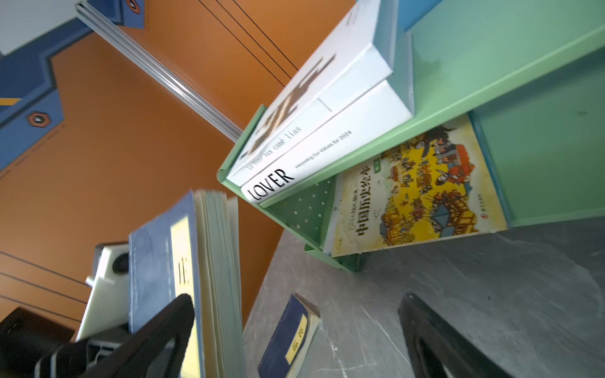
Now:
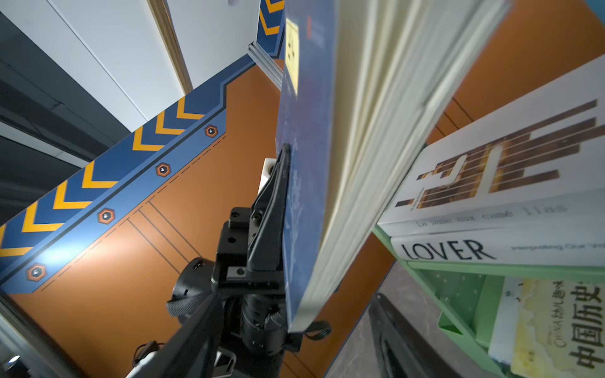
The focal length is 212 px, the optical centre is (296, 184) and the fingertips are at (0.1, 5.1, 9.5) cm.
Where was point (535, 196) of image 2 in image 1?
[286, 124]
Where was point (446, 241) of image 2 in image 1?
[267, 176]
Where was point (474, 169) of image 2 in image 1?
[276, 116]
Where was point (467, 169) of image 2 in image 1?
[274, 118]
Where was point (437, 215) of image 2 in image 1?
[254, 157]
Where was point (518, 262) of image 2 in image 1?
[304, 176]
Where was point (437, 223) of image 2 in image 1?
[257, 162]
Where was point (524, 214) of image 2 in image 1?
[288, 139]
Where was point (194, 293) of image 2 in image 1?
out of view
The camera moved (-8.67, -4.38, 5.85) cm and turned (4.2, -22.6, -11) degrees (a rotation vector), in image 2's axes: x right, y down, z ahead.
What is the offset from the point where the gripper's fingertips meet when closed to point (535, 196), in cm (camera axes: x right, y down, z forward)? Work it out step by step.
In image 1: (286, 124)
Lens distortion: small
Without the rotation = (286, 124) rotated by (-4.2, 22.6, 11) degrees = (383, 144)
Disparity in x = 383 - 535 = -152 px
Pixels from centre = 383 - 296 = 87 px
Depth = (focal length * move right - pixels from centre * move ahead) / disparity = (212 * (-8.67) - 87 * 5.85) / (-152) = (-1838.04 - 508.95) / (-152) = -2346.99 / (-152) = 15.4 cm
Right of the camera = (x - centre x) * depth / focal length = (535 - 296) * 15.4 / 212 = 17.4 cm
Down from the camera = (y - centre y) * depth / focal length = (196 - 184) * 15.4 / 212 = 0.9 cm
Offset = (right, down, depth) - fingertips = (17.4, 0.9, 15.4) - (0.1, 5.1, 9.5) = (17.3, -4.2, 5.9) cm
Between the fingers? no
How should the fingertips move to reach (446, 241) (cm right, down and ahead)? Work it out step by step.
In image 1: (267, 176)
Lens distortion: small
Without the rotation = (267, 176) rotated by (-4.2, 22.6, 11) degrees = (352, 194)
Disparity in x = 352 - 446 = -94 px
Pixels from centre = 352 - 296 = 56 px
Depth = (focal length * move right - pixels from centre * move ahead) / disparity = (212 * (-8.67) - 56 * 5.85) / (-94) = (-1838.04 - 327.6) / (-94) = -2165.64 / (-94) = 23.0 cm
Right of the camera ≈ 16.3 cm
Down from the camera ≈ 5.8 cm
Offset = (right, down, depth) - fingertips = (16.3, 5.8, 23.0) - (0.1, 5.1, 9.5) = (16.2, 0.7, 13.5) cm
Between the fingers? no
